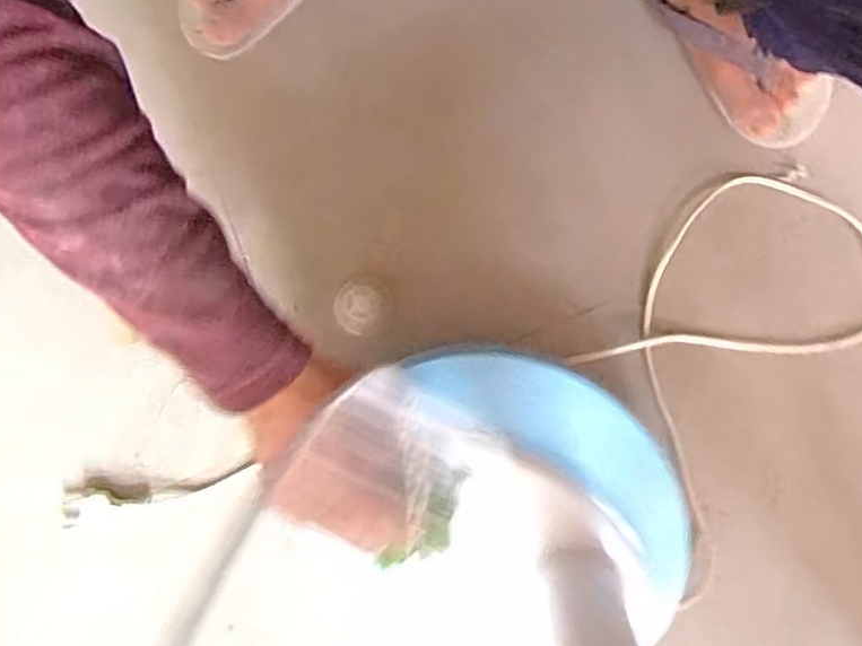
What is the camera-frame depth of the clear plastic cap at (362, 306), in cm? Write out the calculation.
Edges: (362, 275), (362, 337)
Real size across the view ≈ 4.9 cm
Size in the image = 337 - 275 = 62 px
Focal length ≈ 670 px
Depth = focal length * real size / size in the image = 670 * 4.9 / 62 = 53.0 cm
